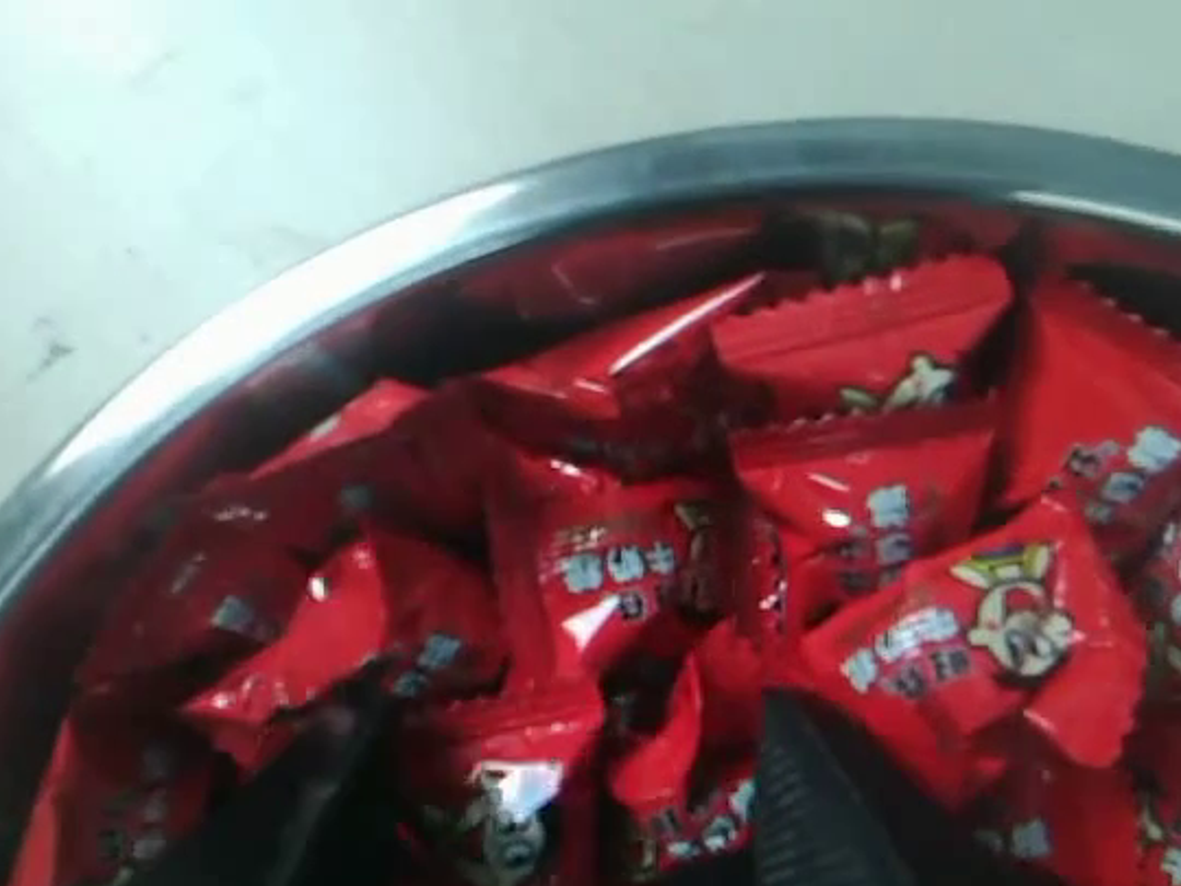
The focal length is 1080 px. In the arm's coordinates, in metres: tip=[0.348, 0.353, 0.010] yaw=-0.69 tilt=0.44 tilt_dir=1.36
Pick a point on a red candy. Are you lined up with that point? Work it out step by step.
Red candy: pixel (1103, 436)
Where the gripper would land: (578, 767)
Gap right in the picture: about 0.055 m
Gap up in the picture: about 0.038 m
Picture right, in the arm's axes = (cos(yaw), sin(yaw)) = (cos(-0.69), sin(-0.69)) = (0.771, -0.637)
Picture up, in the arm's axes = (-sin(yaw), cos(yaw)) = (0.637, 0.771)
Move = gap right * picture right + gap up * picture up = 0.055 * (0.771, -0.637) + 0.038 * (0.637, 0.771) = (0.067, -0.006) m
New position = tip + move = (0.348, 0.353) + (0.067, -0.006) = (0.415, 0.347) m
Distance to move = sqrt(0.067^2 + (-0.006)^2) = 0.067 m
Lined up (within 0.02 m)? 0.067 >= 0.02, so no
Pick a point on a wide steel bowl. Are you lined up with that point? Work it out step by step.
Wide steel bowl: pixel (418, 296)
Where the gripper would land: (578, 767)
Gap right in the picture: about -0.018 m
Gap up in the picture: about 0.052 m
Picture right, in the arm's axes = (cos(yaw), sin(yaw)) = (cos(-0.69), sin(-0.69)) = (0.771, -0.637)
Picture up, in the arm's axes = (-sin(yaw), cos(yaw)) = (0.637, 0.771)
Move = gap right * picture right + gap up * picture up = -0.018 * (0.771, -0.637) + 0.052 * (0.637, 0.771) = (0.019, 0.052) m
New position = tip + move = (0.348, 0.353) + (0.019, 0.052) = (0.367, 0.405) m
Distance to move = sqrt(0.019^2 + 0.052^2) = 0.055 m
Lined up (within 0.02 m)? 0.055 >= 0.02, so no
